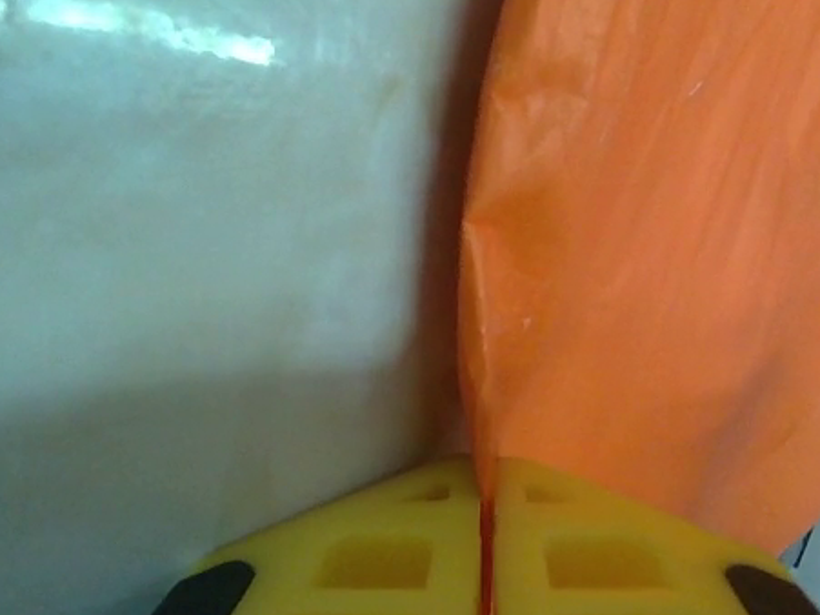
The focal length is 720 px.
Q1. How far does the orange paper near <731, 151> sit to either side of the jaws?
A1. 3.9 centimetres right

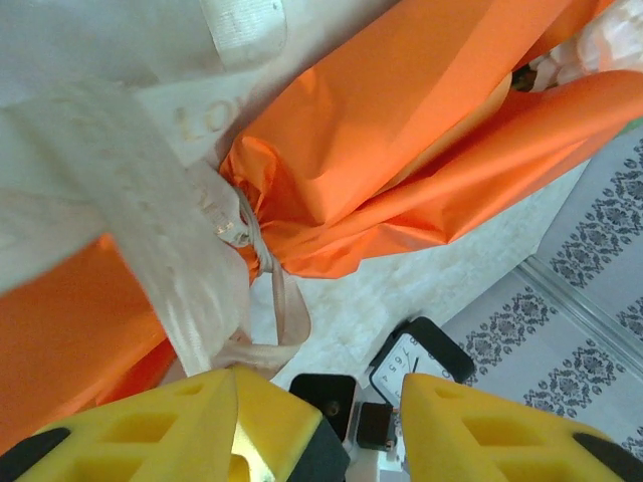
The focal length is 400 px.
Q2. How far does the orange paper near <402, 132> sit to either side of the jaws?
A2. 2.9 centimetres right

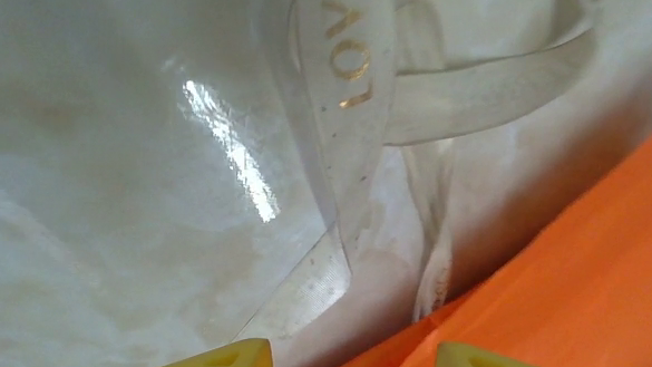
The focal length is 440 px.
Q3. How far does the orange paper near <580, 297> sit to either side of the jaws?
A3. 13.1 centimetres right

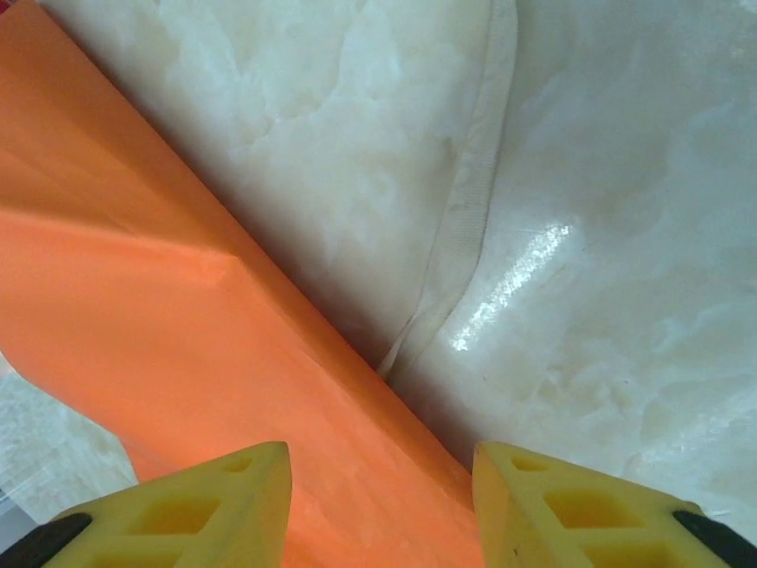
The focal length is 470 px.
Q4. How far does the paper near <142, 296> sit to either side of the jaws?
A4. 9.0 centimetres left

